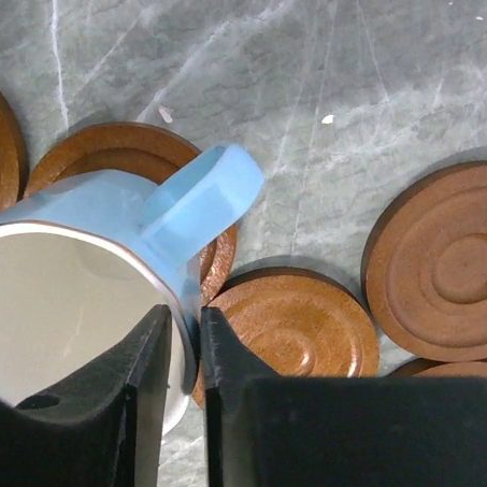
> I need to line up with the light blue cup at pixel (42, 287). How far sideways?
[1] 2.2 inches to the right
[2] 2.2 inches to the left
[2] 2.2 inches to the left
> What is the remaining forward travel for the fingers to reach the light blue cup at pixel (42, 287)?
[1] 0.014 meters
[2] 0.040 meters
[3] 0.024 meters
[3] 0.024 meters
